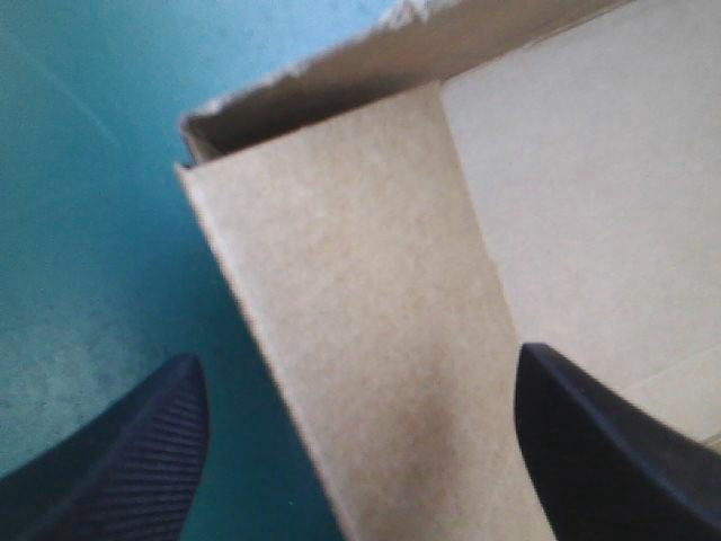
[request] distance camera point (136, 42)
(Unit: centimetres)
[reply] 19.4
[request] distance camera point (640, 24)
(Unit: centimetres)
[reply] 21.2
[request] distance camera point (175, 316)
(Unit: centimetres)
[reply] 20.8
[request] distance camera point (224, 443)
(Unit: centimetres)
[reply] 21.5
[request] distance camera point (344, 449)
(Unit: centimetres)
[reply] 11.0
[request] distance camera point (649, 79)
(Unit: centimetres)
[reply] 21.5
